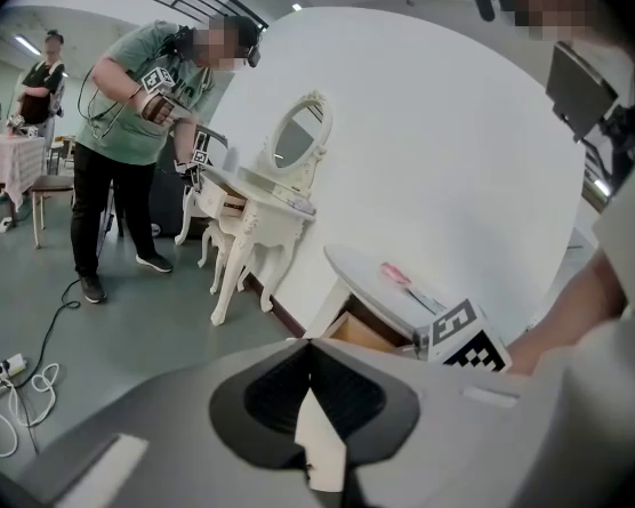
(1) Which of the spot at pixel (376, 255) and the spot at pixel (278, 333) is at the front, depth-wise?
Solution: spot at pixel (376, 255)
(2) Camera distance of the spot at pixel (195, 243)? I need it in centimeters. Number only.
Solution: 148.9
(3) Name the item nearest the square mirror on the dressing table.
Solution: The mirror on the dressing table is oval, not square.
(4) How much distance separates the camera from the drawer near (371, 329)? I need it in centimeters. Number only.
Solution: 42.7
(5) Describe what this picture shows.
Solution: A wide-angle view past a dark gripper shows a person in headgear, with patterned cube markers at their hands, leaning over an ornate white dressing table, while another person's arm reaches in from the right and someone else is in the background.
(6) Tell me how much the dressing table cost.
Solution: Can't tell from the photo.
(7) Compare the spot at pixel (304, 324) with the spot at pixel (367, 152): which one is closer to the camera?
Solution: spot at pixel (367, 152)
